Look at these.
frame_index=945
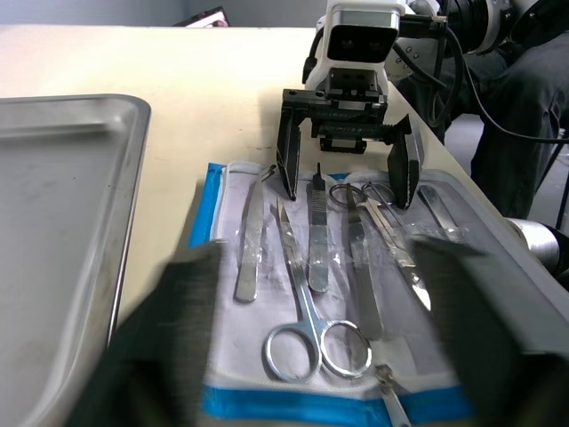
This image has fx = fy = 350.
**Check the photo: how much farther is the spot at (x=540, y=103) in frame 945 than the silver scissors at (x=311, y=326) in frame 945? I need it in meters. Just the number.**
0.660

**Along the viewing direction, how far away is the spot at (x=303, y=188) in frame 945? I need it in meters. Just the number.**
0.237

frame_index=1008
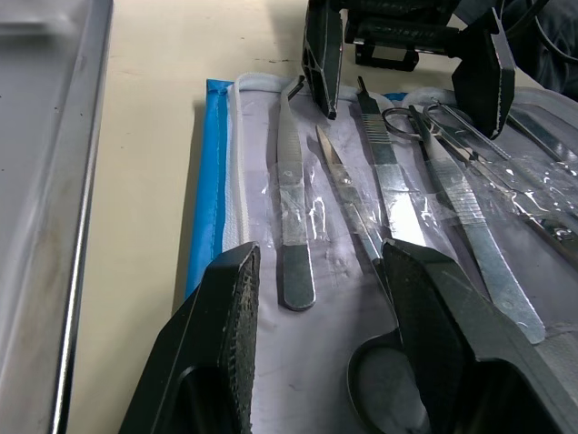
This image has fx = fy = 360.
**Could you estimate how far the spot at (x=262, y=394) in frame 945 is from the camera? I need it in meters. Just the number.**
0.127

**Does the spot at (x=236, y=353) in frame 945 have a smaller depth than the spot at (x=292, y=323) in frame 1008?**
No.

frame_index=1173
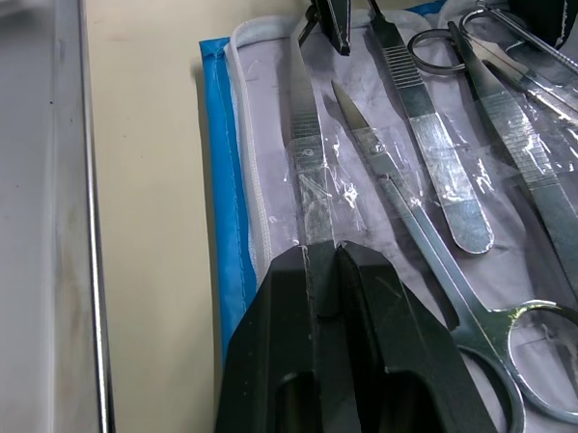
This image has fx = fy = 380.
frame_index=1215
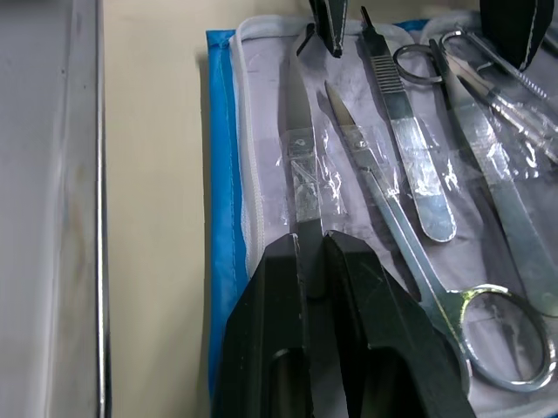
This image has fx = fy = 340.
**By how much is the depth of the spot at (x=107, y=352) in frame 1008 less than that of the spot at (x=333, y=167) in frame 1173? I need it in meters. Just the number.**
0.023

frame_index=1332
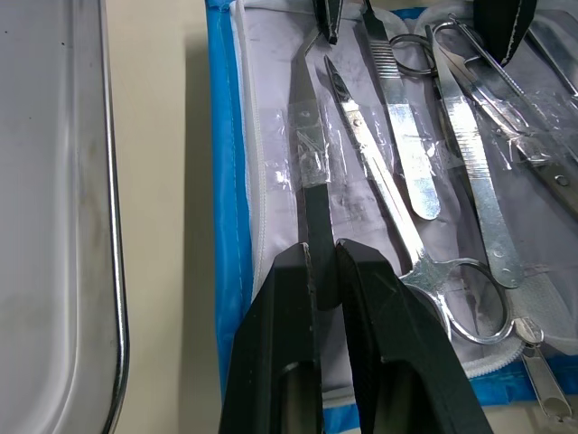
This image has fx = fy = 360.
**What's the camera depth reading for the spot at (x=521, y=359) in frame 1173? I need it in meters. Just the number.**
0.090

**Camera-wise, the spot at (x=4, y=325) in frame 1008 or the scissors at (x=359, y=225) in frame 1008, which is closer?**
spot at (x=4, y=325) in frame 1008

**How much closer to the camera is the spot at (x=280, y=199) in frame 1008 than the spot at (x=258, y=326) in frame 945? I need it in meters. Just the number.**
0.024

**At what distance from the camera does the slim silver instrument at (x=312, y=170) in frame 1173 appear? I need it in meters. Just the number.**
0.117

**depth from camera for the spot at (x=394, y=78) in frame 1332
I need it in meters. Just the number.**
0.141

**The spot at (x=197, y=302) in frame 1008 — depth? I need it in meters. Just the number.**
0.069

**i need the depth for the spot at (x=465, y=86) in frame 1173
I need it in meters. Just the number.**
0.134

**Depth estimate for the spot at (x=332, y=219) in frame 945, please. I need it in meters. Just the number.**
0.211

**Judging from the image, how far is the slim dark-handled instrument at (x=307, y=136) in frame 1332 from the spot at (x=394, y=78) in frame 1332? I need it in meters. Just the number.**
0.047

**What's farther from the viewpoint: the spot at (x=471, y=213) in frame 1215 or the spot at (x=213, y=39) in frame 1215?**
spot at (x=213, y=39) in frame 1215

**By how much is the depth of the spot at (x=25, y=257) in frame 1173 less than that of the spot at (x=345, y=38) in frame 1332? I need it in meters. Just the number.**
0.024

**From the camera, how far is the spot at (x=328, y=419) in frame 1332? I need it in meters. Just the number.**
0.087

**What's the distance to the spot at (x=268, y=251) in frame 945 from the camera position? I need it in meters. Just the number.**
0.186

